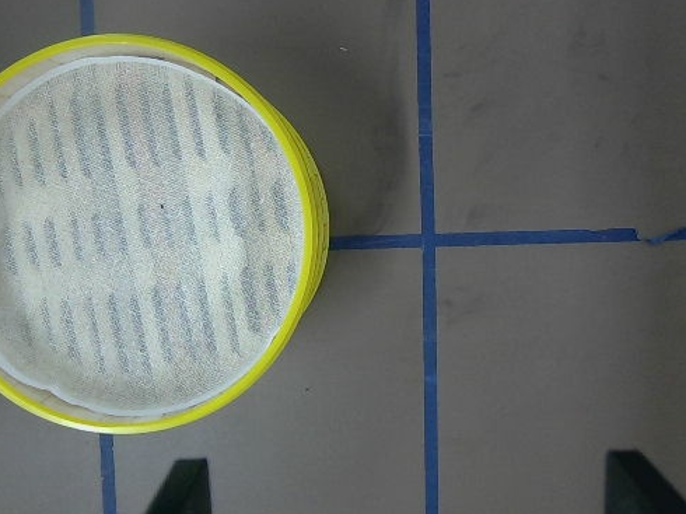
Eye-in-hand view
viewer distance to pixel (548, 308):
0.476 meters.
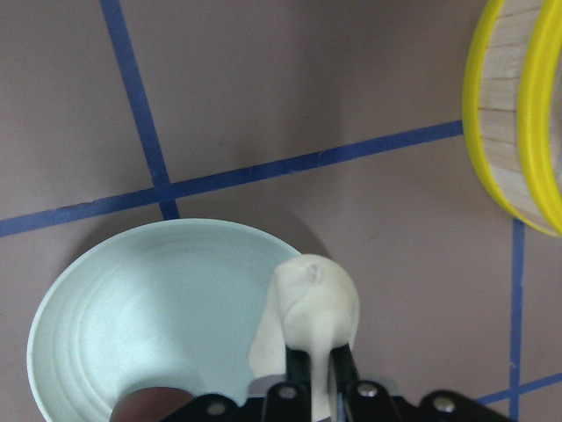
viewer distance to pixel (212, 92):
0.236 meters.
